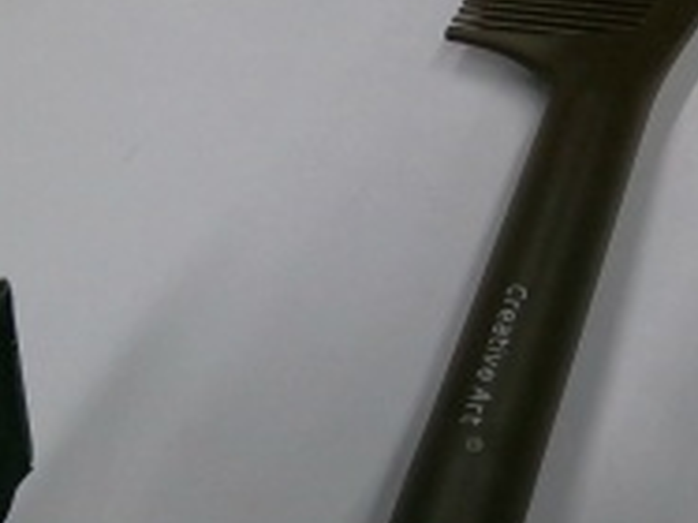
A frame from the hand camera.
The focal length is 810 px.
Work out which of the point at column 80, row 203 and the point at column 636, row 222 is closer to the camera. That would be the point at column 636, row 222.
Work out which of the point at column 655, row 382 and the point at column 490, row 143 is closer to the camera. That would be the point at column 655, row 382.
Work out which of the point at column 31, row 405 and the point at column 393, row 76 is closer to the camera. That would be the point at column 31, row 405.
Kindly provide the distance between the point at column 31, row 405 and the point at column 401, row 353. roughly 7.2 centimetres
i need the depth for the point at column 401, row 353 The depth is 14.7 centimetres.
